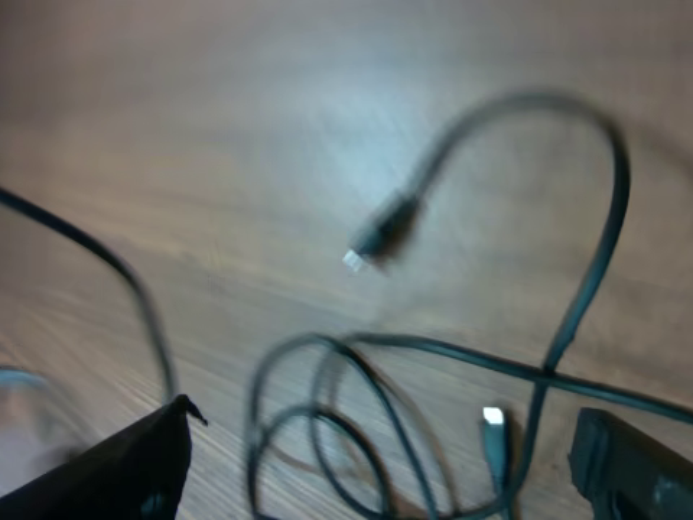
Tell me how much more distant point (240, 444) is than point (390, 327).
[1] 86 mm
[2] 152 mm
1
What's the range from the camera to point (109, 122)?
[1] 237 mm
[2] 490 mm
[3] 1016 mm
2
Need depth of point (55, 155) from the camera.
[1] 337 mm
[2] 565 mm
2
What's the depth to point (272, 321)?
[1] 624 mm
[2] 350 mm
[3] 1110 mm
2
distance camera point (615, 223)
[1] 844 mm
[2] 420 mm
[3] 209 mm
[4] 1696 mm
3
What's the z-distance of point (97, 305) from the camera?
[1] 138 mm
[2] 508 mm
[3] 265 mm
2
